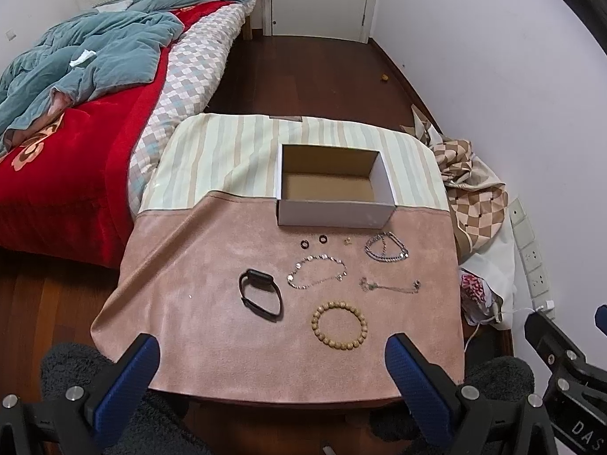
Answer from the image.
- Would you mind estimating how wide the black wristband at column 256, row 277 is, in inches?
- 2.2 in.
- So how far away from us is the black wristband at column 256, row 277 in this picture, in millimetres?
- 374 mm.
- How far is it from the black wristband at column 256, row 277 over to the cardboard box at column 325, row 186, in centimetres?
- 21.3 cm.
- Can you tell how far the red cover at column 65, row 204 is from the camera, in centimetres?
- 47.1 cm.
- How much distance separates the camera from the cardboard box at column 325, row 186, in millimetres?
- 464 mm.
